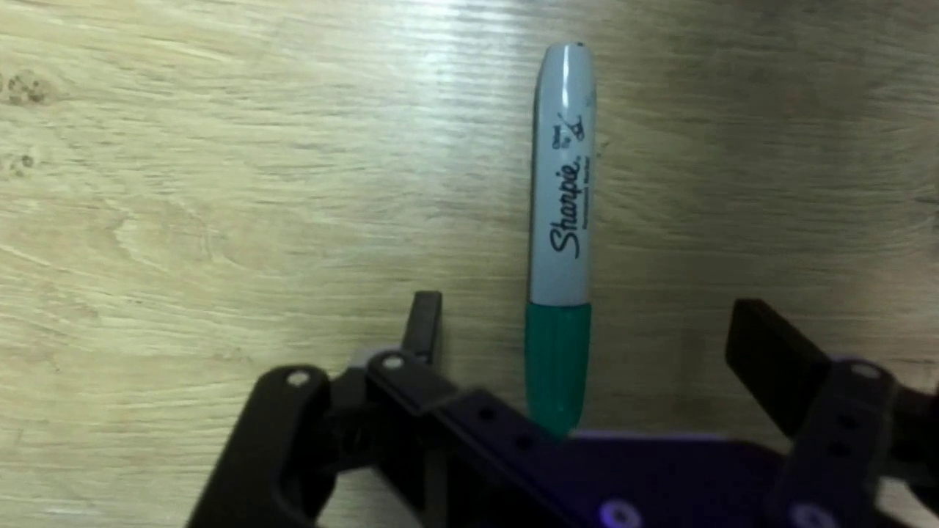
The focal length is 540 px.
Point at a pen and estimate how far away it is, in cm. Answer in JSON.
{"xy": [565, 92], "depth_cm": 18.0}
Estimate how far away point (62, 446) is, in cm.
21.2
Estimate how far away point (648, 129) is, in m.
0.193
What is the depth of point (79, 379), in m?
0.207
